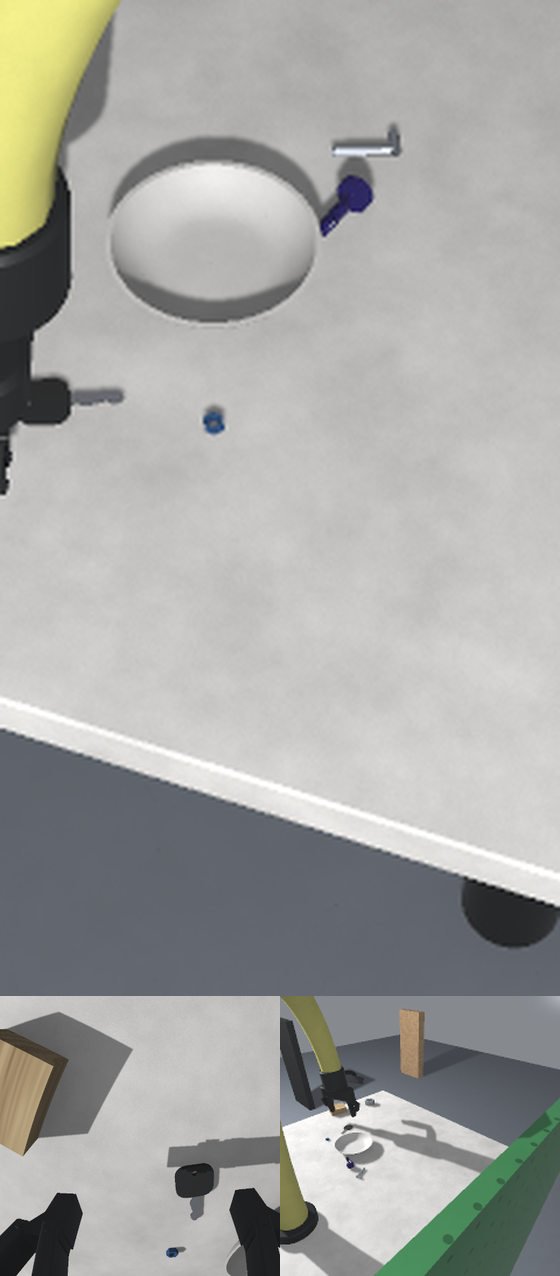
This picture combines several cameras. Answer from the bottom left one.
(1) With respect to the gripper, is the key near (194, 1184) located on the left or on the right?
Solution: right
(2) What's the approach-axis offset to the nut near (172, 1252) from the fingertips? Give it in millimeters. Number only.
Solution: 29
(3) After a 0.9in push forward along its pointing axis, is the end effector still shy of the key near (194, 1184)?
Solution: yes
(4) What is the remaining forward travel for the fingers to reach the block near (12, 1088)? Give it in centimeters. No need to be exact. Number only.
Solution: 2
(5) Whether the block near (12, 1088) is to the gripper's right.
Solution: no
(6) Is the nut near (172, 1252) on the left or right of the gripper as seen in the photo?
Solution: right
